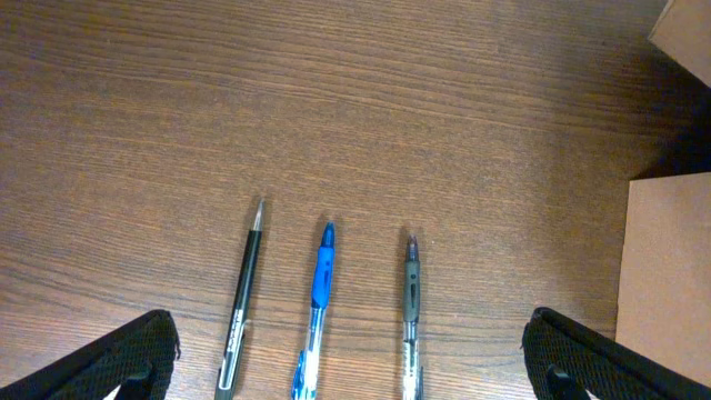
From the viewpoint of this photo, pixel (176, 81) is 25.9 cm away.
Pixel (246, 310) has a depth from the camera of 24.5 cm.
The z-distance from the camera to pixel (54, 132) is 25.7 cm.
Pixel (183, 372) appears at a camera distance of 24.8 cm.
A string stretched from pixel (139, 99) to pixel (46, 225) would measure 11.1 cm.
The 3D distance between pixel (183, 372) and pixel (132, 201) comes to 12.5 cm.
